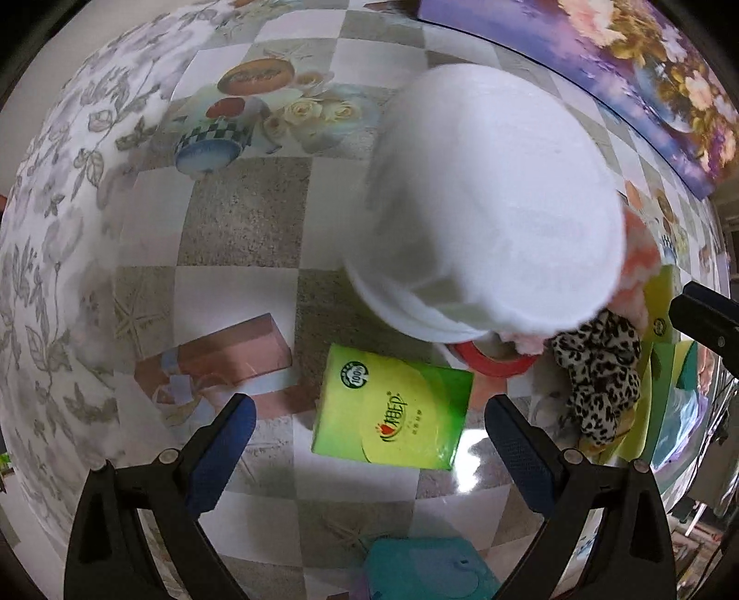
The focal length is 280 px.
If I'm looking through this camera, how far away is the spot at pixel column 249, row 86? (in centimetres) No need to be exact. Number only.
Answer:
13
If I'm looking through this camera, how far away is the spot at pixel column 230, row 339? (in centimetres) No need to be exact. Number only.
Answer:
13
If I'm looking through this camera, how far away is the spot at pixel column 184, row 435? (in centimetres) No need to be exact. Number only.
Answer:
12
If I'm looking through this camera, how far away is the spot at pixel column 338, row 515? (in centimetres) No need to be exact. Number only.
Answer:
13
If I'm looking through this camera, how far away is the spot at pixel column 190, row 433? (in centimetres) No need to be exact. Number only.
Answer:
12
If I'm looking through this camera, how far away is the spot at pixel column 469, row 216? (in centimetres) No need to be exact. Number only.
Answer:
3
